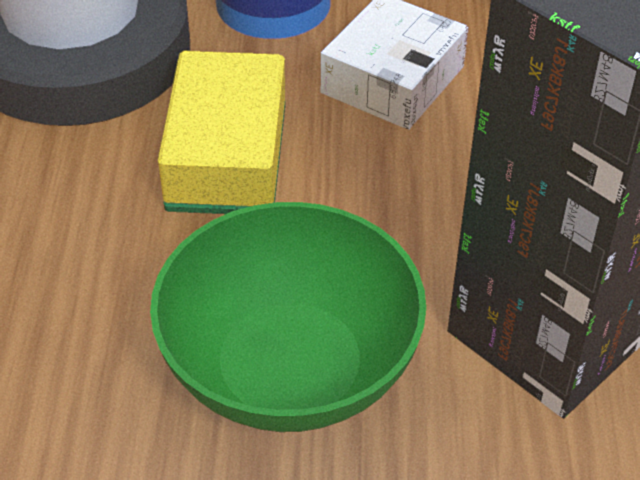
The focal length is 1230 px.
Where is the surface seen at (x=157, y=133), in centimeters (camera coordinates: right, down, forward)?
(-8.8, -5.8, 66.5)

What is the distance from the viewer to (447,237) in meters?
0.615

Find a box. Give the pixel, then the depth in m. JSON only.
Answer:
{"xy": [393, 60], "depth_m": 0.661}

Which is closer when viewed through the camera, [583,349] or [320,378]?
[583,349]

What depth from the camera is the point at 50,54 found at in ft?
2.150

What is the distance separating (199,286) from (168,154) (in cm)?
7.7

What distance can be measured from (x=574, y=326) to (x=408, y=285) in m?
0.080

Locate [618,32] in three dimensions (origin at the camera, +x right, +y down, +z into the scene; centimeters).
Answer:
(10.0, -7.0, 41.1)

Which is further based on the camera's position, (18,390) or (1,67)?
(1,67)

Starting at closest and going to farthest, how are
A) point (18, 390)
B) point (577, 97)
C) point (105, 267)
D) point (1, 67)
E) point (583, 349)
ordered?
point (577, 97) < point (583, 349) < point (18, 390) < point (105, 267) < point (1, 67)

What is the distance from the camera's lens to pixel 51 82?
64.3cm

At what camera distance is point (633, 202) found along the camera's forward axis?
0.448 m

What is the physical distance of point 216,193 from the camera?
2.010 ft

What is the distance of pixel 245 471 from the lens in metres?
0.524

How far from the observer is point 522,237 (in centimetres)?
49.3

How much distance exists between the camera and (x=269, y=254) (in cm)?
57.7

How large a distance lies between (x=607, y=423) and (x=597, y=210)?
131 millimetres

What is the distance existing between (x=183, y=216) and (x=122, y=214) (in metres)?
0.031
